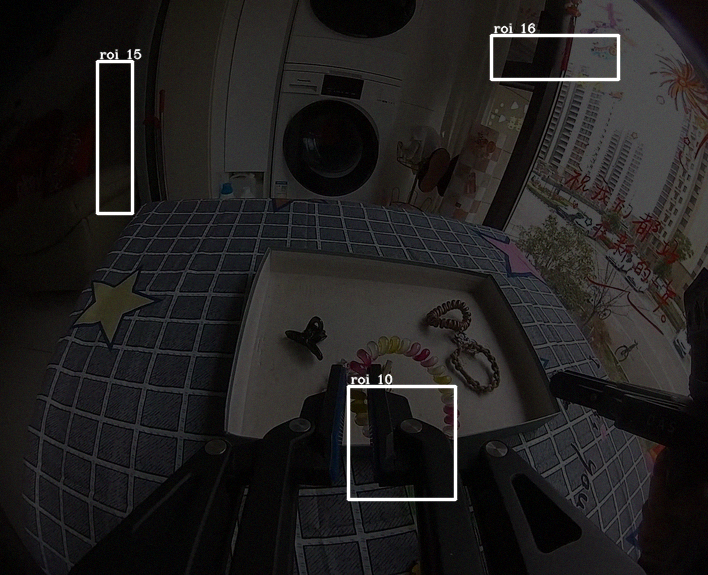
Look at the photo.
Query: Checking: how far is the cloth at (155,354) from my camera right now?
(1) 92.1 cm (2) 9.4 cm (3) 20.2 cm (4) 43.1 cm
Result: 3
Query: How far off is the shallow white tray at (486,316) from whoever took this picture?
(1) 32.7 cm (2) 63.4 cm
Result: 1
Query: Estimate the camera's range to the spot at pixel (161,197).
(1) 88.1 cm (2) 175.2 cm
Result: 1
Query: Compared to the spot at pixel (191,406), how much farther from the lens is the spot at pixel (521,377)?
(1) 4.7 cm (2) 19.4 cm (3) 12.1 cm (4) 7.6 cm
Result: 4
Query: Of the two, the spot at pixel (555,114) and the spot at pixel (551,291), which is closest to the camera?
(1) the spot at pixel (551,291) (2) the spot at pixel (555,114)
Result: 1
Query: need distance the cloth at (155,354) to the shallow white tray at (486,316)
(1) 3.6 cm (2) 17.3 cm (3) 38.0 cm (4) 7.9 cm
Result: 3
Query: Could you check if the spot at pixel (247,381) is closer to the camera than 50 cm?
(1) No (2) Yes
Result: 2
